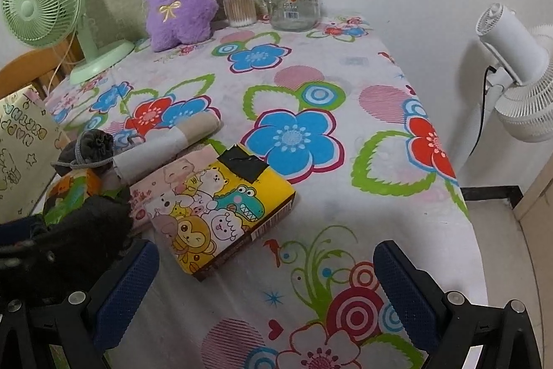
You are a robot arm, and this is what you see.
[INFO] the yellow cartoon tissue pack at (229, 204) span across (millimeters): 71
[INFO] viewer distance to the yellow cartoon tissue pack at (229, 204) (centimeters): 14
